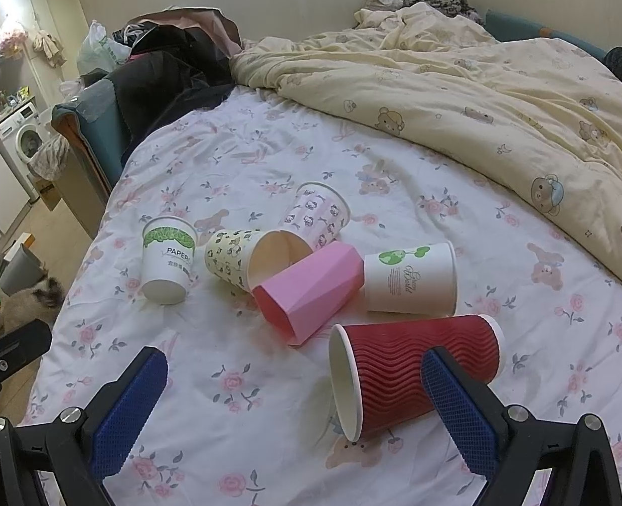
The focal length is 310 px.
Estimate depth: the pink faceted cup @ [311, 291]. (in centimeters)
It's about 25.7 cm away.

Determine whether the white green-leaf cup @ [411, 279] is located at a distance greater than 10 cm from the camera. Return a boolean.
True

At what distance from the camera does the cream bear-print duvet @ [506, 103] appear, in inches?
Somewhere near 17.3 in.

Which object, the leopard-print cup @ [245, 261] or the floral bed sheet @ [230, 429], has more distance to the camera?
My answer is the leopard-print cup.

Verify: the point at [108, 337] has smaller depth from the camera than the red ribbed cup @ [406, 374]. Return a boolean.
False

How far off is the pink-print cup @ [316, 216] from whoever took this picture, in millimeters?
The depth is 317 mm.

